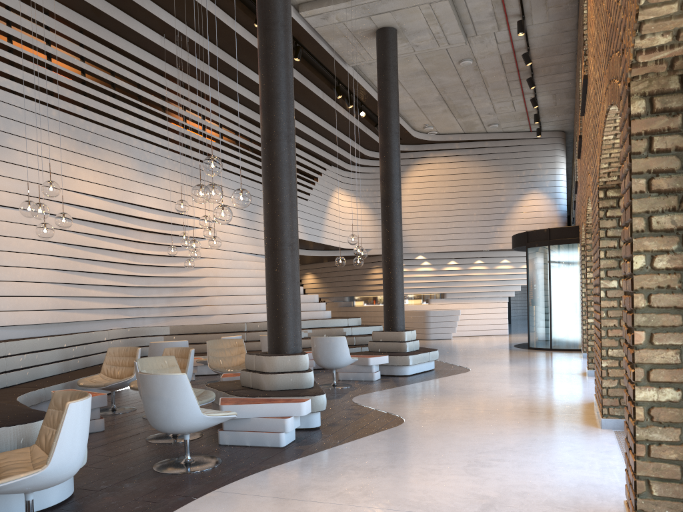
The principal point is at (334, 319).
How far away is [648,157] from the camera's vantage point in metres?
2.70

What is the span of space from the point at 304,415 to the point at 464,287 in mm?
14733

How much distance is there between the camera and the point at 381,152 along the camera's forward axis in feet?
33.9

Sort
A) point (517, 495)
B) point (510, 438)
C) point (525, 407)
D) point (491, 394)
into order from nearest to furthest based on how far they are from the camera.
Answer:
1. point (517, 495)
2. point (510, 438)
3. point (525, 407)
4. point (491, 394)

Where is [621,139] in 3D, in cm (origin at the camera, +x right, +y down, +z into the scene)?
(149, -94, 306)

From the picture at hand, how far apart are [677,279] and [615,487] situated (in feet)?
5.55

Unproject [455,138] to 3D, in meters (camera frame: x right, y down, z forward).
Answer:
(3.59, -5.37, 17.42)

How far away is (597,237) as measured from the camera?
5506 millimetres

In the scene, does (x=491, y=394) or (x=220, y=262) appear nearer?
(x=491, y=394)

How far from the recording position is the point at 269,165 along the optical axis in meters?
6.23

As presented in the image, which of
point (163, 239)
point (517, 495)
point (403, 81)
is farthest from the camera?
point (403, 81)

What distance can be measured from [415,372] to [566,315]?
5.14 metres

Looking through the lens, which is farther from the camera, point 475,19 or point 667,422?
point 475,19

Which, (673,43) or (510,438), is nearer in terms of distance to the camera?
(673,43)

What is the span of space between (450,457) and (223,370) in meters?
4.15

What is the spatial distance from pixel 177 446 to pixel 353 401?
2664 millimetres

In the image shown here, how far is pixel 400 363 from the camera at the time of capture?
9569mm

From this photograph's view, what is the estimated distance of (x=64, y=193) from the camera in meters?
7.93

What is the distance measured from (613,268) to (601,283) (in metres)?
0.16

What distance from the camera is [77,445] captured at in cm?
321

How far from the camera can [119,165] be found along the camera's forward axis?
29.2 feet

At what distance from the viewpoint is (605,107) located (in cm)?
423

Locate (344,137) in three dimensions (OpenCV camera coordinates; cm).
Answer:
(26, -491, 1581)
